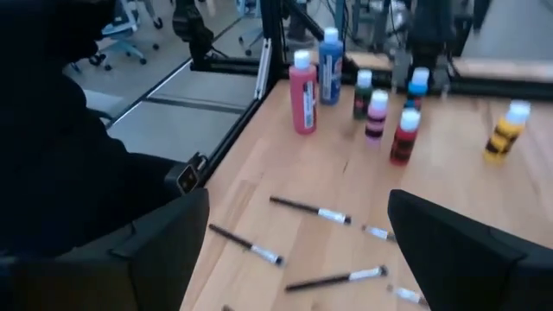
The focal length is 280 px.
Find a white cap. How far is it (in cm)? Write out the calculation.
Position in the image: (409, 121)
Opposite edges: (408, 131), (412, 108)
Size in the image = sqrt((412 - 408)^2 + (131 - 108)^2) = 23 px
Actual size: about 3.7 cm
Depth = focal length * actual size / size in the image = 280 * 3.7 / 23 = 45.0 cm
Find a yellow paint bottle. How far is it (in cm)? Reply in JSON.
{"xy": [511, 123], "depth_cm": 43.4}
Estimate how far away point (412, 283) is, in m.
0.347
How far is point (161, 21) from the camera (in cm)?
386.1
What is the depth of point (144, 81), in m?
2.715
